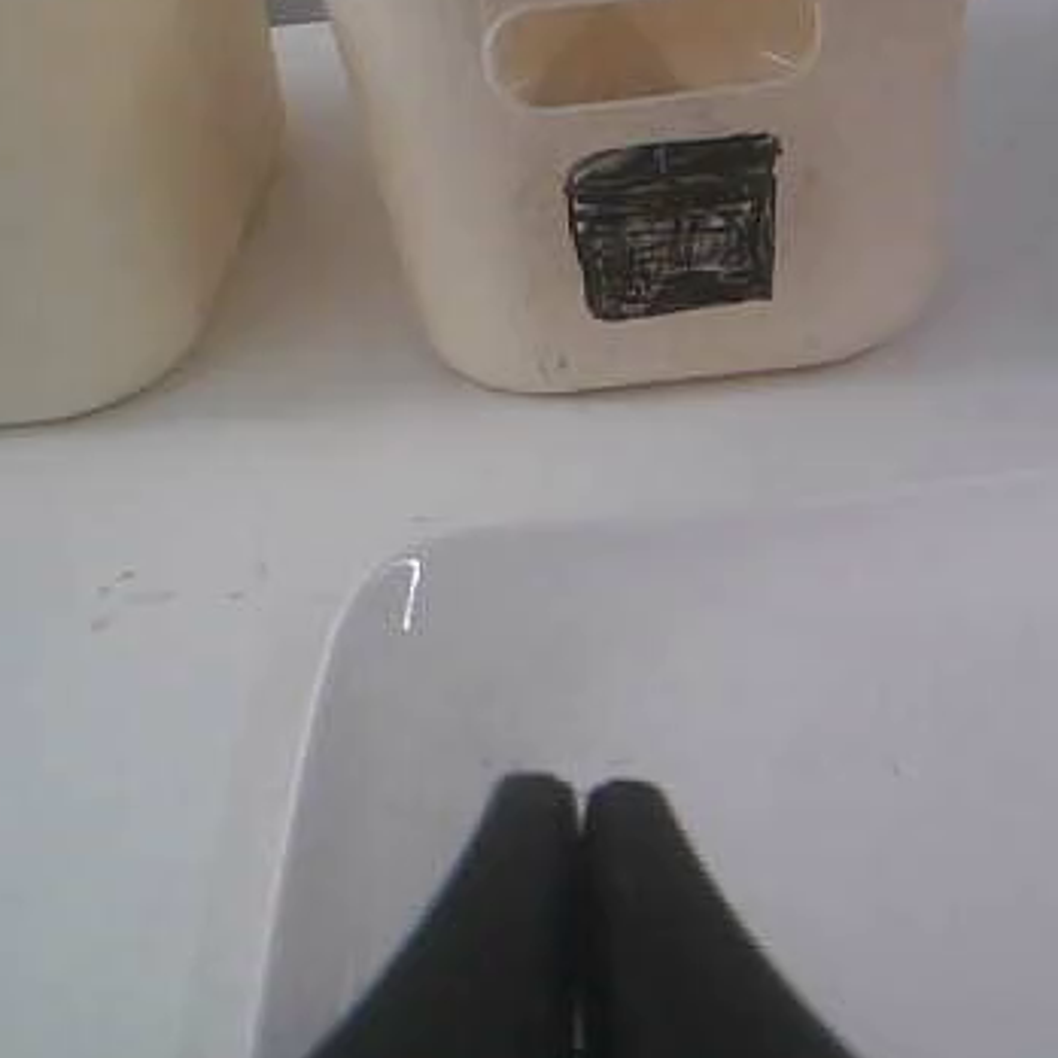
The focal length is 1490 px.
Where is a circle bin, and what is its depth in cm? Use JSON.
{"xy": [655, 59], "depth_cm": 57.8}
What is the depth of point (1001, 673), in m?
0.354
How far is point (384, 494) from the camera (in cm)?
44.1
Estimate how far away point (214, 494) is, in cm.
45.1
